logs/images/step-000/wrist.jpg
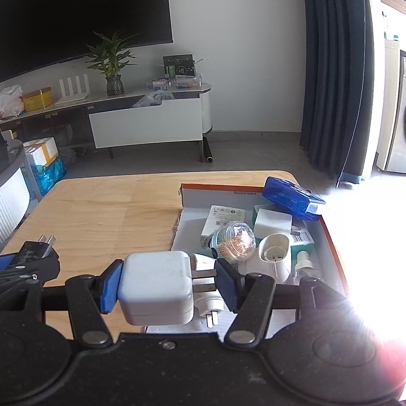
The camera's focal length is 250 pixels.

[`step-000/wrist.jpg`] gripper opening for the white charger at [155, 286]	33mm
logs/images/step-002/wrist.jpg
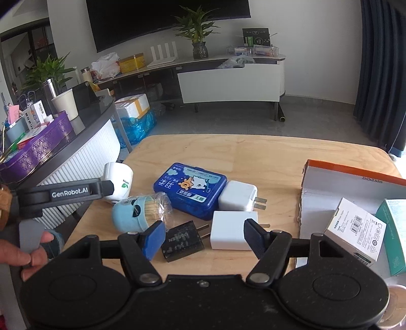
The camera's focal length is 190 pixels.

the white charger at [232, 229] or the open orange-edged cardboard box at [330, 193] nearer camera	the white charger
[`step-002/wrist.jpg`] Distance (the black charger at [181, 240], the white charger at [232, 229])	53mm
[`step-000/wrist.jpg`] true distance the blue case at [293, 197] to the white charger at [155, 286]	267mm
